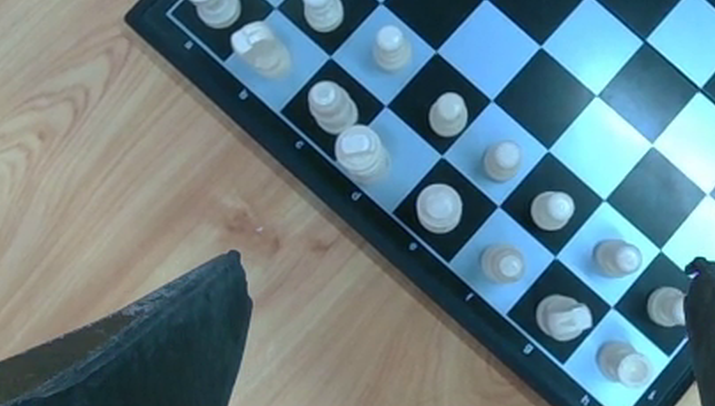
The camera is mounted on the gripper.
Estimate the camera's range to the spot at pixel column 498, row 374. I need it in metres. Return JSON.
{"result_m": 0.33}
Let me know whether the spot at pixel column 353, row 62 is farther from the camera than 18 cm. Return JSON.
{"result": true}
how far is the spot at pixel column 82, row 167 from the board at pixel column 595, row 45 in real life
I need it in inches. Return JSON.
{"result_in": 9}
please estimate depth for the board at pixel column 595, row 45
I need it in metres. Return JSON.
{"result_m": 0.32}
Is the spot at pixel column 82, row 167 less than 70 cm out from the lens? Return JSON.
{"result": true}
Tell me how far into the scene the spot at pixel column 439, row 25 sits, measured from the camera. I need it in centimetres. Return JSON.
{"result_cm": 32}
